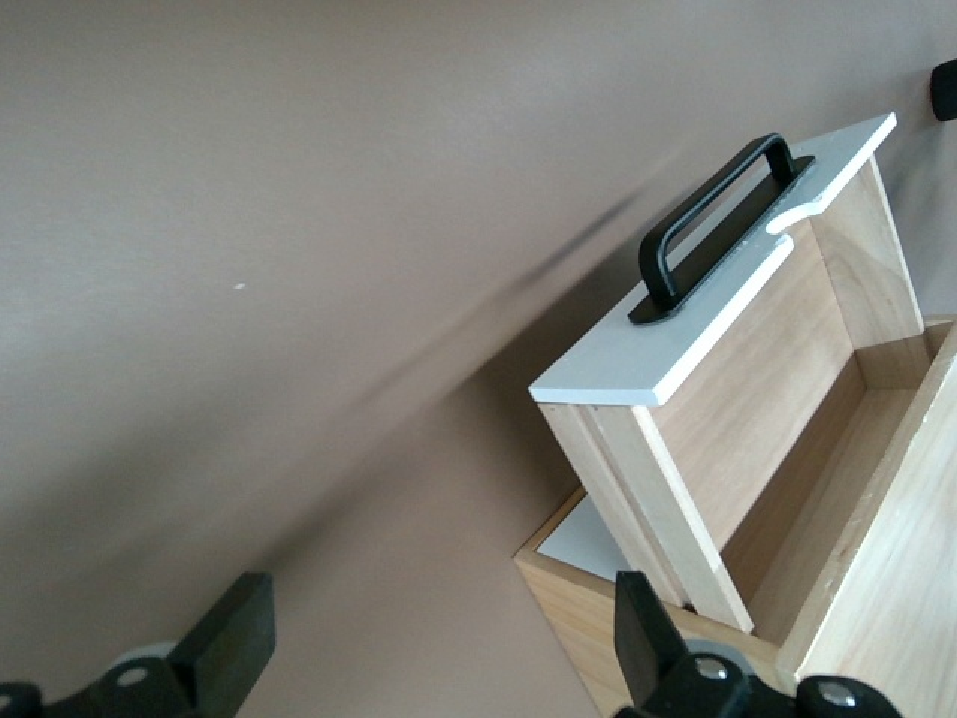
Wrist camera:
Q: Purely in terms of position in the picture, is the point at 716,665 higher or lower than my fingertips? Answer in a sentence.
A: The point at 716,665 is lower in the picture.
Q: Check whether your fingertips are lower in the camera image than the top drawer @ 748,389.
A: Yes.
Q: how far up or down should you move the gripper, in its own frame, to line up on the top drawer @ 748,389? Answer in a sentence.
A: The up/down offset of the top drawer @ 748,389 from the tool axis, in the end effector's frame, is 2.4 centimeters up.
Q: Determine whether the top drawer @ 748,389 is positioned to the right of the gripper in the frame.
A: Yes
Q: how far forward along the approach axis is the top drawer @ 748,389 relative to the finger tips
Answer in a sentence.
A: The along-axis distance from the fingertips to the top drawer @ 748,389 works out to 24.7 centimeters.
